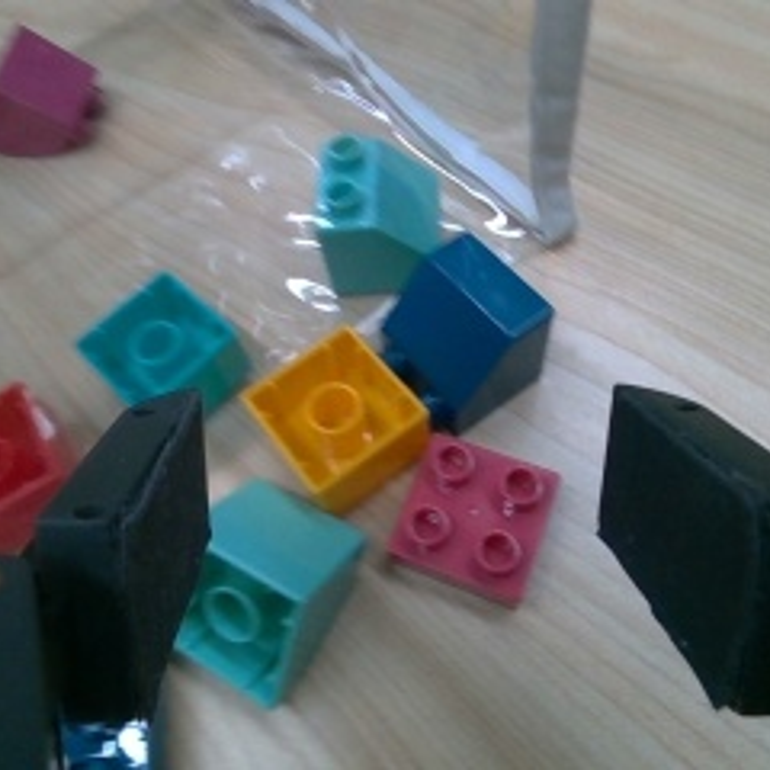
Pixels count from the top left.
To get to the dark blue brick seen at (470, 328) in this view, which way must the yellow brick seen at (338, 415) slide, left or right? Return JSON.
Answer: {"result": "right"}
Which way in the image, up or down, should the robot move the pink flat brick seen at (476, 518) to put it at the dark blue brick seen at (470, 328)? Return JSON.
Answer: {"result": "up"}
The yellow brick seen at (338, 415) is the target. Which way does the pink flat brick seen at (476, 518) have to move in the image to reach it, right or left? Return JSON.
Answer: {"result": "left"}
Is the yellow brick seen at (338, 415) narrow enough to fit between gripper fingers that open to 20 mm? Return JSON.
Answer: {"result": false}
